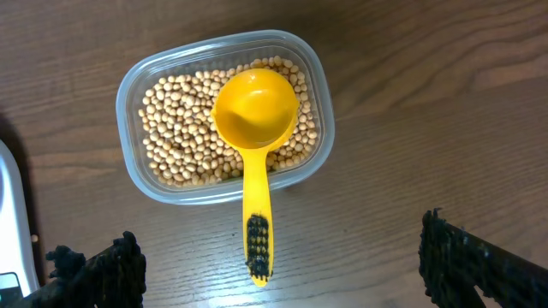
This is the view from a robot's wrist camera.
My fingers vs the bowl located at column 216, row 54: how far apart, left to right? 4.4 cm left
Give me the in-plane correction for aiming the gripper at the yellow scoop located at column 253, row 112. 1.5 cm left / 0.8 cm up
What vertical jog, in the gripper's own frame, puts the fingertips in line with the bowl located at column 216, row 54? 5.1 cm up
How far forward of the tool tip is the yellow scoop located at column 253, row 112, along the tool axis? 14.4 cm
